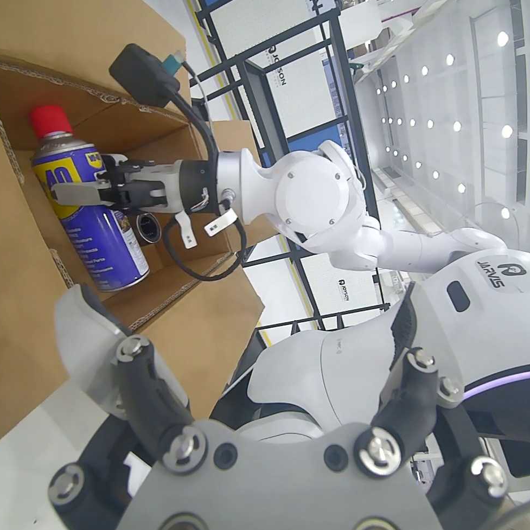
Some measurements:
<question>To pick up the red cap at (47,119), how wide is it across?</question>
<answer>1.2 in</answer>
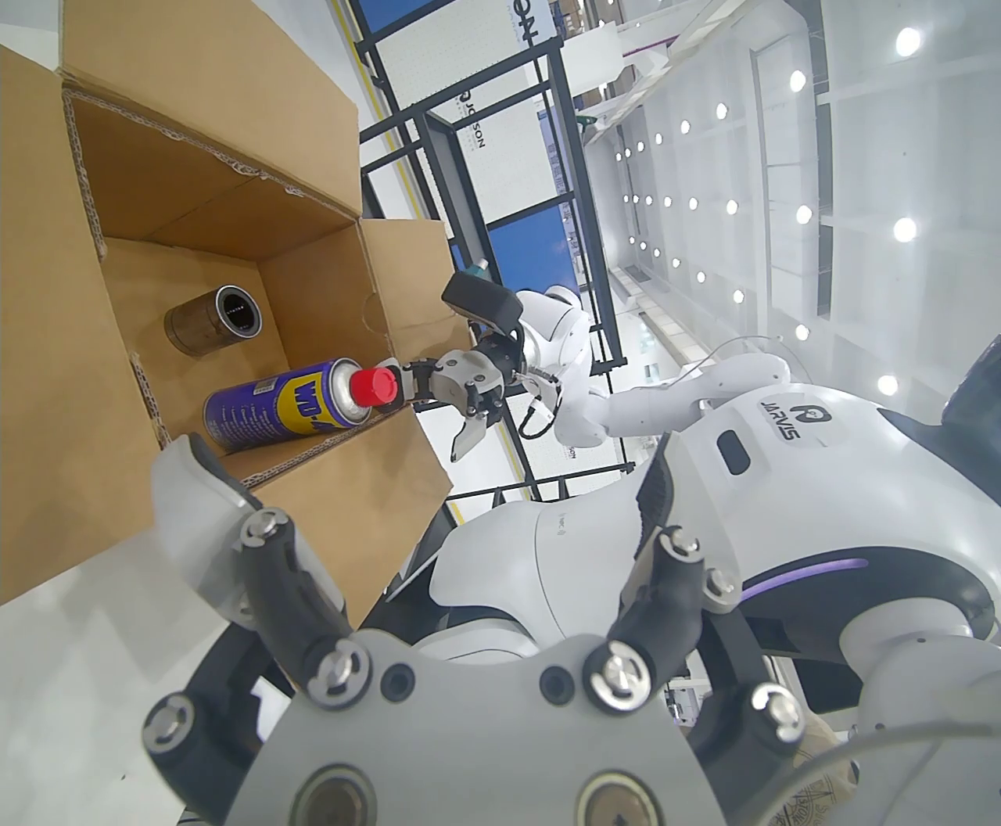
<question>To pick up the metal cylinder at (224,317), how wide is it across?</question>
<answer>1.9 in</answer>
